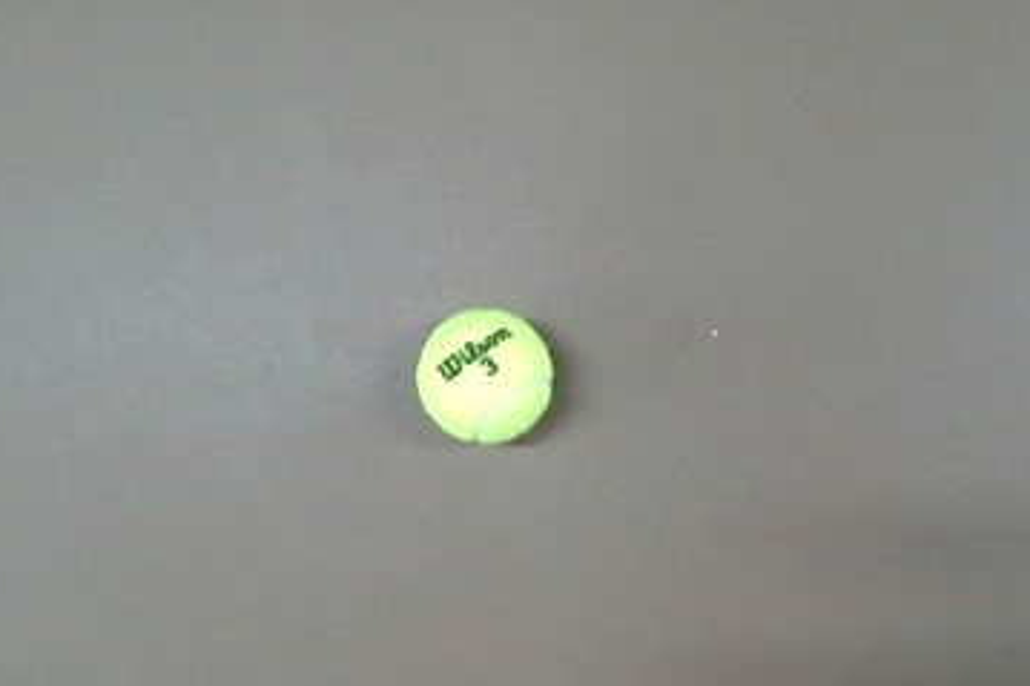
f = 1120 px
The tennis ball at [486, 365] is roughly 6.7 centimetres across.
